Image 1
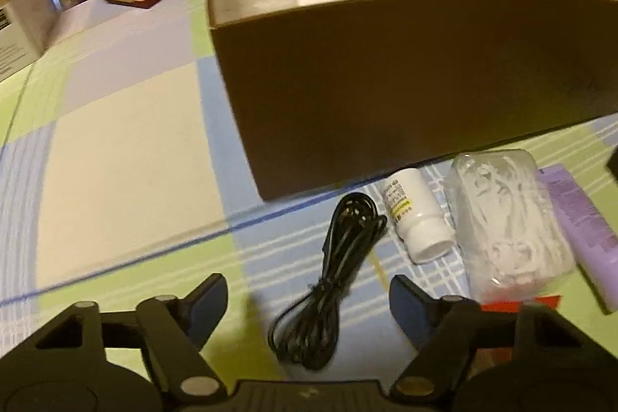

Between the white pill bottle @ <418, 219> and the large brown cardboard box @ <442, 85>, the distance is 6.9 centimeters.
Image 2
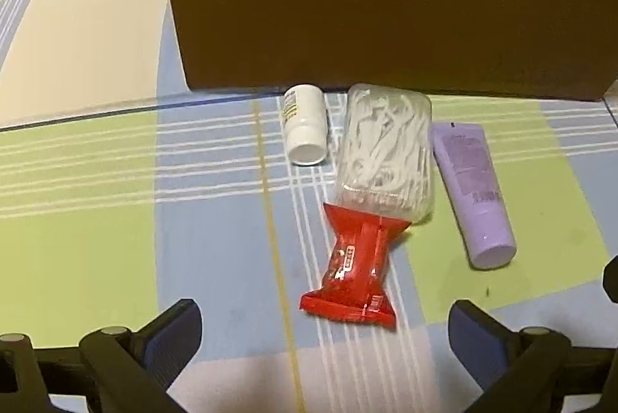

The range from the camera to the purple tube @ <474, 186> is 27.7 centimeters.
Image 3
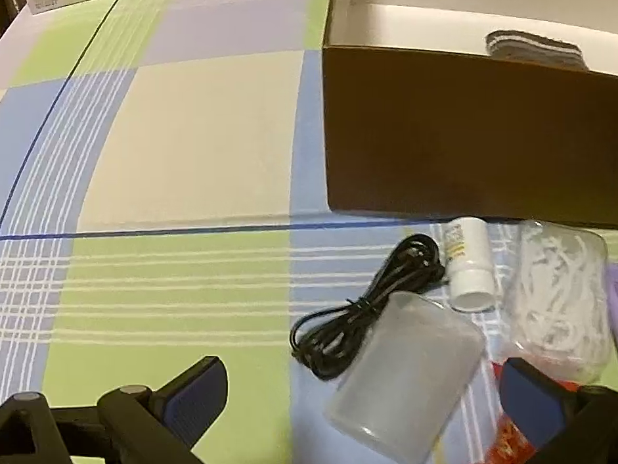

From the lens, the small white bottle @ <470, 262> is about 25.8 centimeters away.
